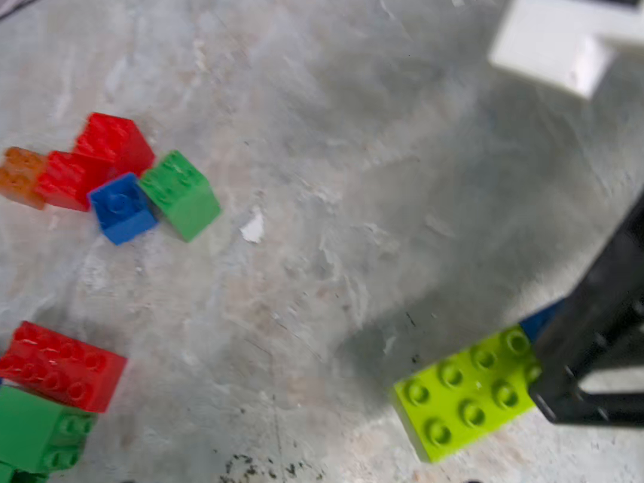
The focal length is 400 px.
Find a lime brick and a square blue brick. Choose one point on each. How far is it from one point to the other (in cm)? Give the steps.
Lime brick: pixel (467, 393), depth ~ 16.9 cm
Square blue brick: pixel (124, 214), depth ~ 26.3 cm
Gap in the image plane ~ 20.2 cm
Depth gap = 26.3 - 16.9 = 9.4 cm
Straight-line distance = sqrt(gap in the image plane**2 + depth gap**2) = sqrt(20.2**2 + 9.4**2) = 22.3 cm
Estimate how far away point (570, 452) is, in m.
0.212
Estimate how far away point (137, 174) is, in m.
0.284
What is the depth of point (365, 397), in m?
0.230
